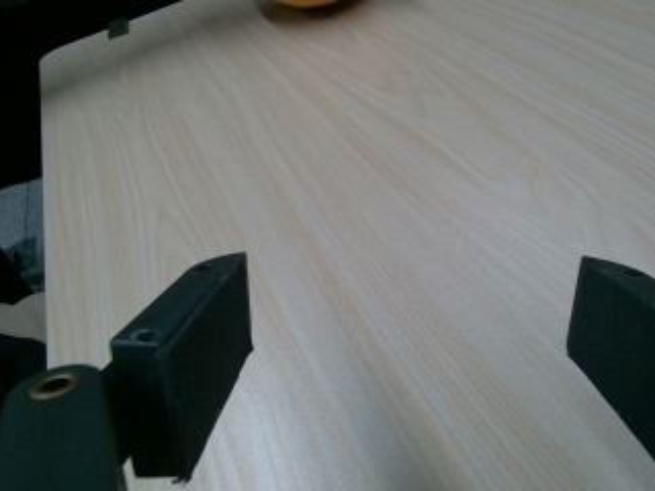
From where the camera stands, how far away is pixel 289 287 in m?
0.210

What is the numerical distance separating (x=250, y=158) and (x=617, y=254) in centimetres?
20.9

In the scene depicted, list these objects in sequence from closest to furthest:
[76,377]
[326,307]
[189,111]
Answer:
[76,377]
[326,307]
[189,111]

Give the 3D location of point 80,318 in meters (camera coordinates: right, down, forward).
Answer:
(-0.121, 0.036, 0.229)

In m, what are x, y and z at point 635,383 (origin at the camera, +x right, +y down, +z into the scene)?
(0.055, 0.025, 0.074)

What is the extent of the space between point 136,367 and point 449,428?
0.119 meters

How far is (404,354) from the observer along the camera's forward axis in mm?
173

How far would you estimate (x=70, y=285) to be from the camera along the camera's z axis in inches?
9.76

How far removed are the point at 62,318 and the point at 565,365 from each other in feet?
0.759

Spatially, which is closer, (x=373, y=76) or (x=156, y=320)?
(x=156, y=320)

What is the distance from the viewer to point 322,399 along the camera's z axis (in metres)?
0.170

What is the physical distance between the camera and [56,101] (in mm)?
412

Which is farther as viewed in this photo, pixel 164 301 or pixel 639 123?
pixel 639 123

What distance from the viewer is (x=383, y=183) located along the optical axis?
24.0 cm

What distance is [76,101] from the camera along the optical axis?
40.3 cm

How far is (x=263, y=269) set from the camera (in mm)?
221

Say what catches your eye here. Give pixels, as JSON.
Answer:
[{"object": "orange plush", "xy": [306, 3]}]

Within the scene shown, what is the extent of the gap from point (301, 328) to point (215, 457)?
0.058 metres
